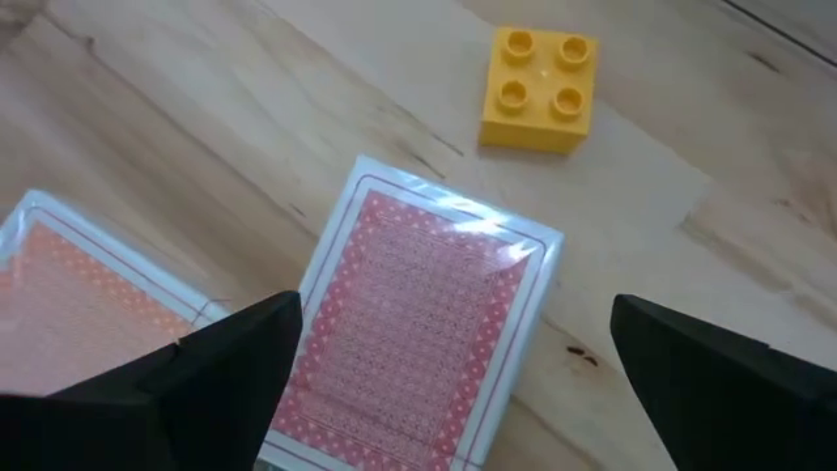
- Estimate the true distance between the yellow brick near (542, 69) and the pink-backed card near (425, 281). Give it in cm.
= 7.2
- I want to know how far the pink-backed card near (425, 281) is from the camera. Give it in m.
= 0.124
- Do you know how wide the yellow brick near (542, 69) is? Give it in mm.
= 31
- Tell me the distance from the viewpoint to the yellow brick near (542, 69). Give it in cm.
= 12.7
